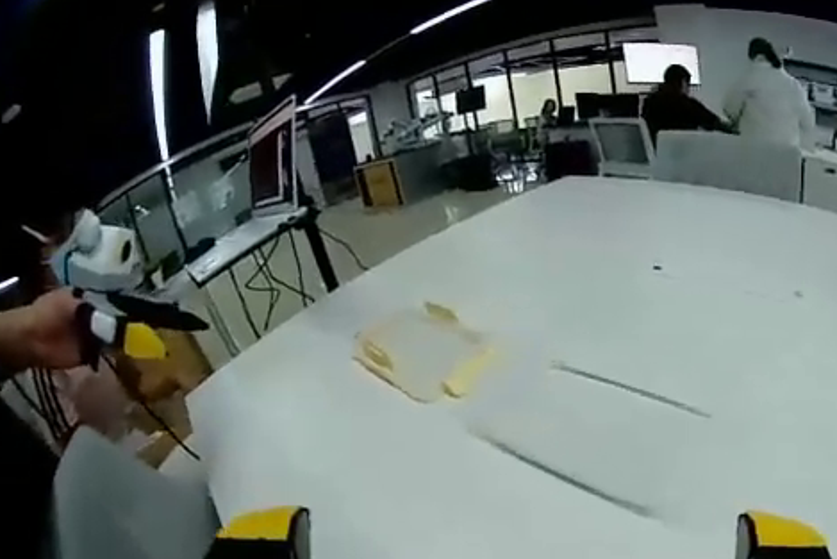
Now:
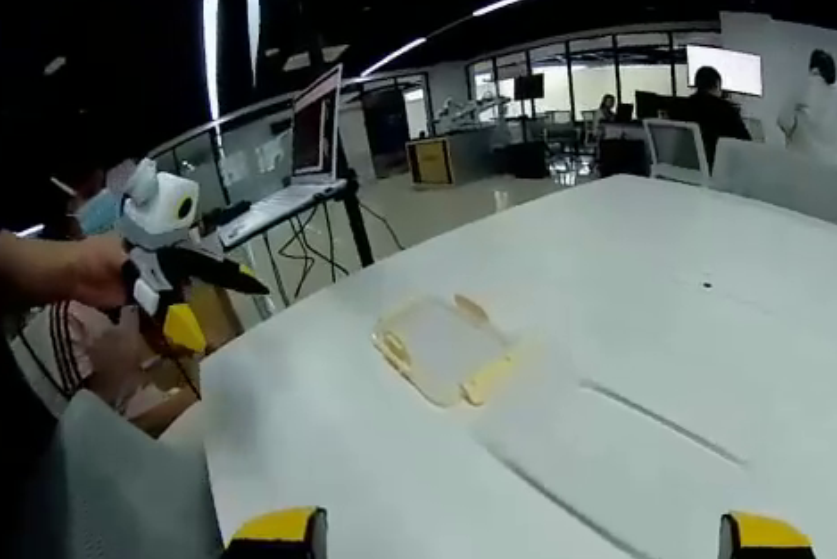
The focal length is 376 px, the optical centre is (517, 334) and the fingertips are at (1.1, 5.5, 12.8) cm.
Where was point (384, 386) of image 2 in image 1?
[369, 393]
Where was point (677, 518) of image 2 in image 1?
[657, 468]
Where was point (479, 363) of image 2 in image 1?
[455, 361]
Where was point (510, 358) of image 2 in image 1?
[485, 353]
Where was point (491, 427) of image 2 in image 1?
[475, 415]
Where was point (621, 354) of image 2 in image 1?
[586, 337]
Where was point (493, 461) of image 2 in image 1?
[481, 444]
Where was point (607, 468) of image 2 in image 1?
[586, 435]
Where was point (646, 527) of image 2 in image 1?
[629, 479]
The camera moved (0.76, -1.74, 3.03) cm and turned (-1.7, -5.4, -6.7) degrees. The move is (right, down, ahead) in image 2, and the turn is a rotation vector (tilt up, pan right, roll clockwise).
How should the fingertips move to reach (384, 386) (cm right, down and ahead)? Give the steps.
In image 1: (369, 393)
Lens distortion: too large to triangulate
Depth ≈ 35.6 cm
Right of the camera ≈ -13.2 cm
Down from the camera ≈ 5.2 cm
Offset = (right, down, depth) - fingertips = (-13.2, 5.2, 35.6) - (1.1, 5.5, 12.8) = (-14.3, -0.3, 22.8) cm
Would closing now pinch that exact spot? no
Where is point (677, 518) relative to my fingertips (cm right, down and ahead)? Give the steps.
In image 1: (657, 468)
Lens distortion: too large to triangulate
Depth ≈ 21.1 cm
Right of the camera ≈ 10.6 cm
Down from the camera ≈ 12.2 cm
Offset = (right, down, depth) - fingertips = (10.6, 12.2, 21.1) - (1.1, 5.5, 12.8) = (9.5, 6.7, 8.3) cm
Would closing now pinch that exact spot? no
